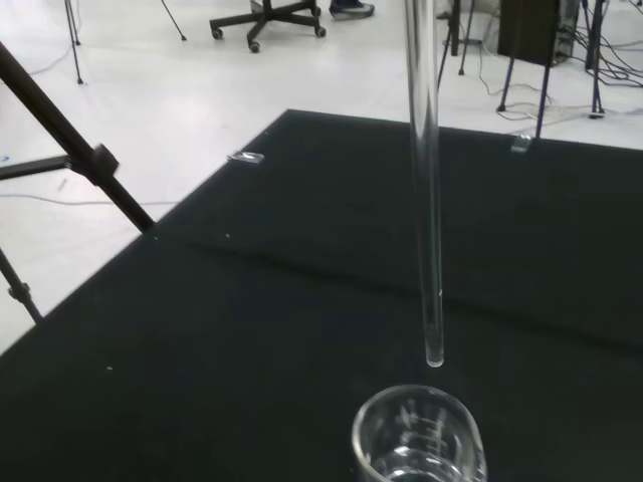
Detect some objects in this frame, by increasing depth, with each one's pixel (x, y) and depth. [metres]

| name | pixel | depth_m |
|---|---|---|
| clear glass beaker | [402, 433] | 0.380 |
| black tripod | [97, 165] | 0.669 |
| black tripod | [593, 56] | 2.525 |
| black tripod | [70, 17] | 3.606 |

